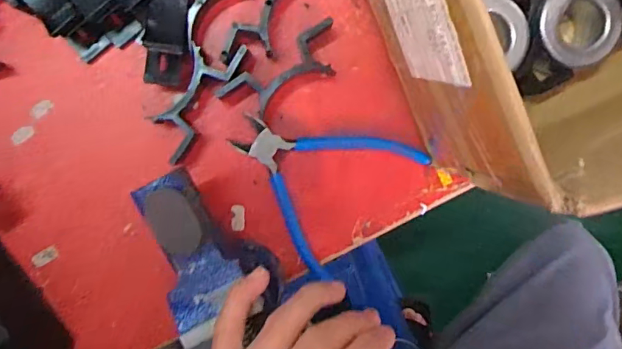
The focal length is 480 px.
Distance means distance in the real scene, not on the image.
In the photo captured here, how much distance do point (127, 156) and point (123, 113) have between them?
1.33 inches

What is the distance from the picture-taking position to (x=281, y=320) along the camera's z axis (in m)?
0.27

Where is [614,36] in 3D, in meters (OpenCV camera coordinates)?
(0.216, -0.099, 0.345)

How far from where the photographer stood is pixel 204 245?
30.7 cm

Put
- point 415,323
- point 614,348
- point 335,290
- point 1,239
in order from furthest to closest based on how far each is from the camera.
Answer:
1. point 415,323
2. point 614,348
3. point 1,239
4. point 335,290

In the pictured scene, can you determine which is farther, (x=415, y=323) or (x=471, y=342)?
(x=415, y=323)

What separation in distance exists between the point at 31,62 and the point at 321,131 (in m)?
0.23

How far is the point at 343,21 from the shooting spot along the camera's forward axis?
0.38 meters

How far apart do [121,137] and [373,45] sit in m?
0.21

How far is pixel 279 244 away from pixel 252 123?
0.324 feet

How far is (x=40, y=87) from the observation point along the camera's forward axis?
36.7 cm

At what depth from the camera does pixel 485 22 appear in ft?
0.66

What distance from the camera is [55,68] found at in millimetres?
364

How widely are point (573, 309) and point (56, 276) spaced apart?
1.868ft

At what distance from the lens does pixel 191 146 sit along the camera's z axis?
0.38 m

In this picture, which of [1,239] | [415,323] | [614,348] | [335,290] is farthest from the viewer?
[415,323]

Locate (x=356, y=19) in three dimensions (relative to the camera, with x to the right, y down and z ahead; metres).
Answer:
(0.036, -0.122, 0.379)

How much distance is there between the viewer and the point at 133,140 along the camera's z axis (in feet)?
1.23

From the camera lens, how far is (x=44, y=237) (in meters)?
0.37

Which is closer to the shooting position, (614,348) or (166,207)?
(166,207)

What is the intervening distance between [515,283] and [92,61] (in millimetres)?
564

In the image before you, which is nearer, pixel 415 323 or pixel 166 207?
pixel 166 207

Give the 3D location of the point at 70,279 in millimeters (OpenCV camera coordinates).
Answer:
(-189, 83, 379)
